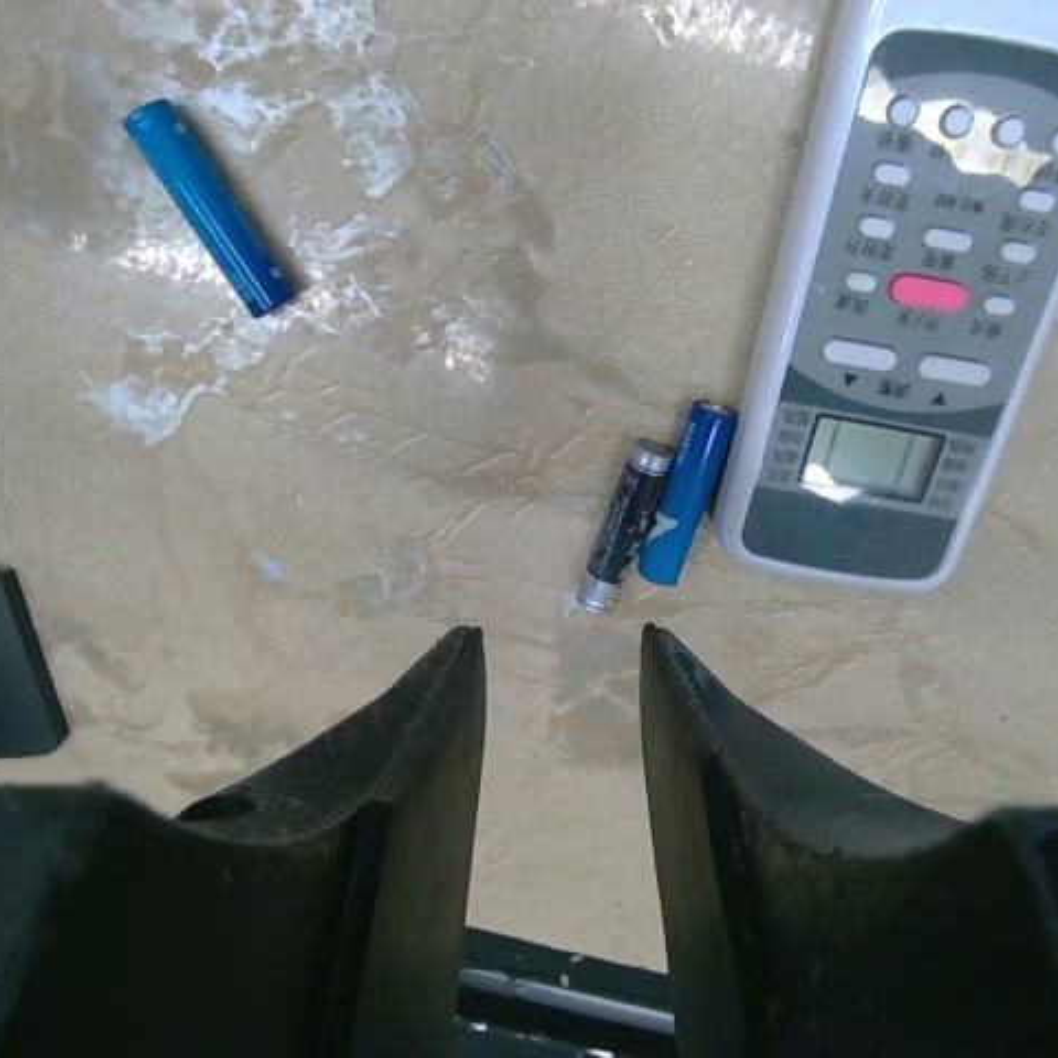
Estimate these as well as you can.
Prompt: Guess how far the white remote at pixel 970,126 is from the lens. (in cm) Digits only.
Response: 15

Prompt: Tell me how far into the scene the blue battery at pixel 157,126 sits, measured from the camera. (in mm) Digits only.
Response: 162

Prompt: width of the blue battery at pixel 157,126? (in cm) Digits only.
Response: 1

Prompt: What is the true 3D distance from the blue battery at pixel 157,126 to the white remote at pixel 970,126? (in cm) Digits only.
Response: 15

